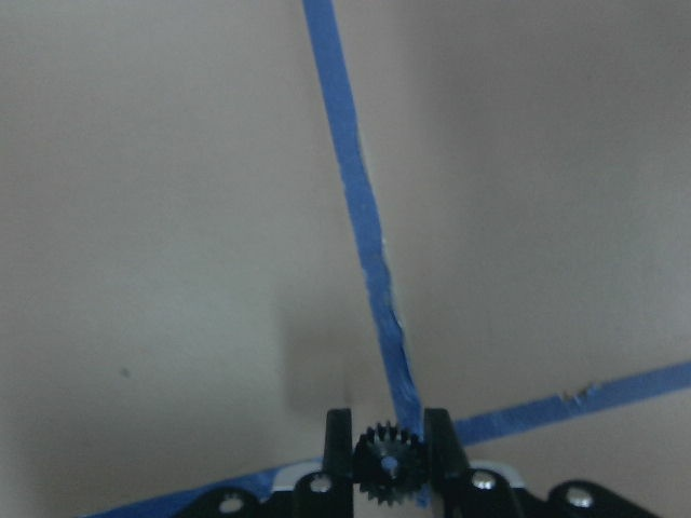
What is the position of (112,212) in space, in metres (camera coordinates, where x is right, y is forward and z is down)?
(-0.086, 0.180, -0.016)

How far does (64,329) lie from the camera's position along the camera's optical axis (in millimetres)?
179

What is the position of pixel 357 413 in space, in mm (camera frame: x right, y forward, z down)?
(1, 183, 57)

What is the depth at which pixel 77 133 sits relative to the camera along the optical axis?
179mm

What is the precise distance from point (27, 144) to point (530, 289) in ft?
0.61

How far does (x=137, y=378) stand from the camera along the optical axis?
0.590 feet

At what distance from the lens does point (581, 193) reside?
7.26 inches

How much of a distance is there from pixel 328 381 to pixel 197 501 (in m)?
0.08

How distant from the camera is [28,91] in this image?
17.8cm

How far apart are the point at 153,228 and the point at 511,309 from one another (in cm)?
13.1

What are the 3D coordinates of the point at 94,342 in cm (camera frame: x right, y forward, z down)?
(-9.2, 17.9, 3.0)

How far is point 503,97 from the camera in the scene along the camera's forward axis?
18.4cm

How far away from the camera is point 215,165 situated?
0.18 meters

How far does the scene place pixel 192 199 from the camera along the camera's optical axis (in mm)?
180

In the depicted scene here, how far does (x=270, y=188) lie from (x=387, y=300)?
58 millimetres

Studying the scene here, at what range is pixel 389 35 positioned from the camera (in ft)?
0.59

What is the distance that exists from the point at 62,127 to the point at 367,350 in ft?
0.44

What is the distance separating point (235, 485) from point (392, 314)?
0.09 metres
